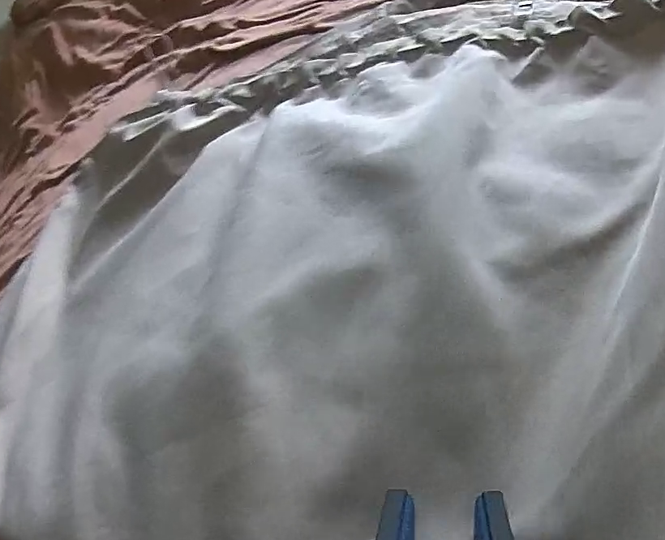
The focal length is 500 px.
Depth ordering question: point (610, 92) in front of point (472, 423) relative to the camera?
=> no
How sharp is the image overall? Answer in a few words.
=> Somewhat soft and blurry
Is the spot at (448, 286) out past 20 cm from the camera?
=> no
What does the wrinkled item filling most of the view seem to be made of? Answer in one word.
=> Fabric
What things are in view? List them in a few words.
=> White gathered cloth, reddish-brown cloth, two gripper tips
